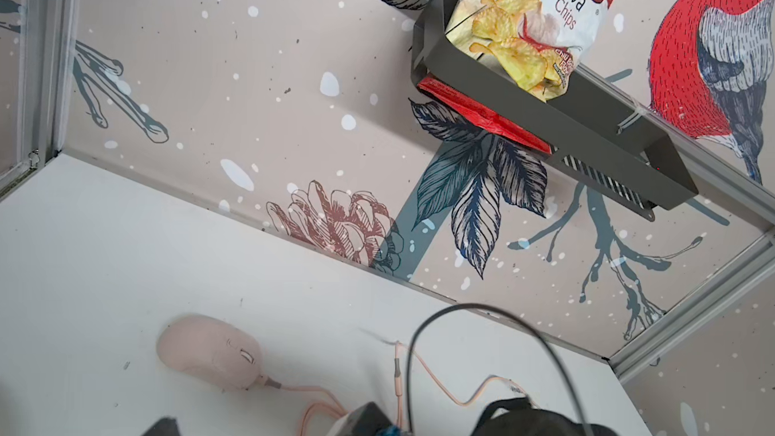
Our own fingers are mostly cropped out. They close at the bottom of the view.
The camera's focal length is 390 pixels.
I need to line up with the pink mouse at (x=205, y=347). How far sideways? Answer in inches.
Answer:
Left: 6.1 in.
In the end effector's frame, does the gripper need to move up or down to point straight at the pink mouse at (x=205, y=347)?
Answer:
Down.
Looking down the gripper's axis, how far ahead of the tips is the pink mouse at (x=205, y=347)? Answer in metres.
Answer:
0.240 m.
